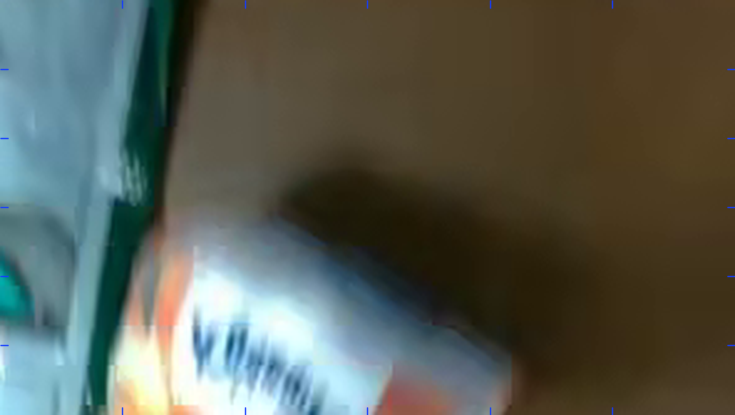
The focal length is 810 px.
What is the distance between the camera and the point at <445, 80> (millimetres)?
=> 127 mm.
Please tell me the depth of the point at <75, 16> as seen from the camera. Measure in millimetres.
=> 136 mm.
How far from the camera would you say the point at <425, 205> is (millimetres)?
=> 129 mm.
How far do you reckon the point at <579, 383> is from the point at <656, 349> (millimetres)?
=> 12 mm.
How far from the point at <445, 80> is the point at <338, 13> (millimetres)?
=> 21 mm.
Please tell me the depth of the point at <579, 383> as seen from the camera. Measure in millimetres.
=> 122 mm.
